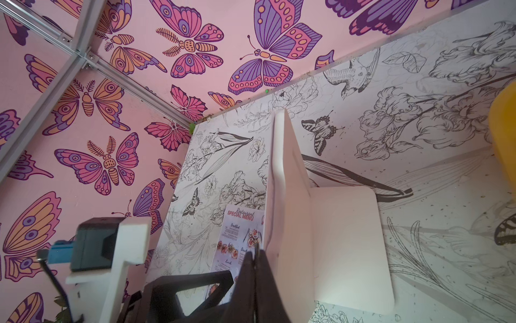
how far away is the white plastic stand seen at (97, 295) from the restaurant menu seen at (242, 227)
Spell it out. Eleven inches.
